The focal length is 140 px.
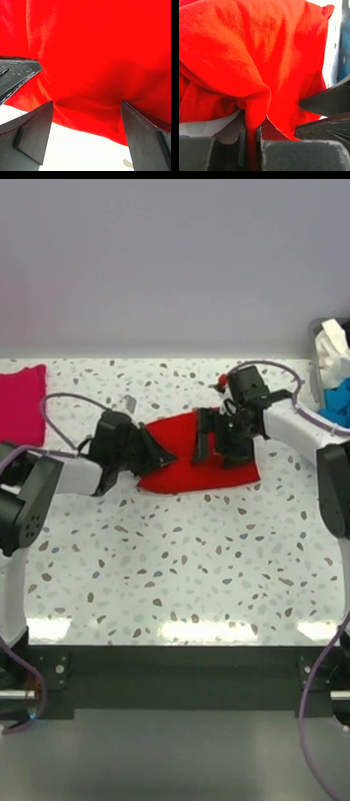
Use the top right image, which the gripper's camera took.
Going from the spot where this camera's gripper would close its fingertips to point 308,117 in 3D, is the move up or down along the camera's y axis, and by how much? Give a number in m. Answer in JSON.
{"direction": "down", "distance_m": 0.028}

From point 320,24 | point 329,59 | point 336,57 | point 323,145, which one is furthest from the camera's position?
point 336,57

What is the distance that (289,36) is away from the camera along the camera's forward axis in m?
0.162

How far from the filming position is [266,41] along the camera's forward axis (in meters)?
0.143

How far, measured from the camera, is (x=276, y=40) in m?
0.152

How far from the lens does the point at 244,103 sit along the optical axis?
0.115 meters

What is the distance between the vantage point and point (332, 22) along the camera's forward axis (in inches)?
13.25

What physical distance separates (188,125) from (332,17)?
37.5 centimetres

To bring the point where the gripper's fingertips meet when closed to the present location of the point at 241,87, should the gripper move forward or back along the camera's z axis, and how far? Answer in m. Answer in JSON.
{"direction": "back", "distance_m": 0.043}

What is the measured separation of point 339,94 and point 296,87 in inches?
2.60

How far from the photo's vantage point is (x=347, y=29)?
37.9 centimetres

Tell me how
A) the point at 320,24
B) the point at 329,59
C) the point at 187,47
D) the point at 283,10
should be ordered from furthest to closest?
the point at 329,59, the point at 320,24, the point at 283,10, the point at 187,47

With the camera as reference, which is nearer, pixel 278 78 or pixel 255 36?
pixel 255 36

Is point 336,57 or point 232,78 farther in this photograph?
point 336,57

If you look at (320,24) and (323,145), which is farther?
(320,24)

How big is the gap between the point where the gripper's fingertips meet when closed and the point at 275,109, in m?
0.034

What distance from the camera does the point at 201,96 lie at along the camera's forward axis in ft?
0.353

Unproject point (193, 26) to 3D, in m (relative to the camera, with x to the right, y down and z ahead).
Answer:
(-0.047, -0.039, 0.091)

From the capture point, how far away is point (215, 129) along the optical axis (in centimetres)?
12.5

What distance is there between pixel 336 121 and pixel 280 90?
0.070 metres

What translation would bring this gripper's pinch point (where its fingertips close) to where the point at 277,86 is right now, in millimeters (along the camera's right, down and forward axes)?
(27, -24, 17)

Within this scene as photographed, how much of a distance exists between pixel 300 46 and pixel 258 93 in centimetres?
11.9

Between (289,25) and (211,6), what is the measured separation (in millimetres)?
91

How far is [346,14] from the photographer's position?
1.241 feet

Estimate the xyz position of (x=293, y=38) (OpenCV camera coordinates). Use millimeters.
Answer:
(36, -60, 177)

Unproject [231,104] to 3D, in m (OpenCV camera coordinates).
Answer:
(-0.030, 0.017, 0.126)

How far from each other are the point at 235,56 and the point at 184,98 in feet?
0.159
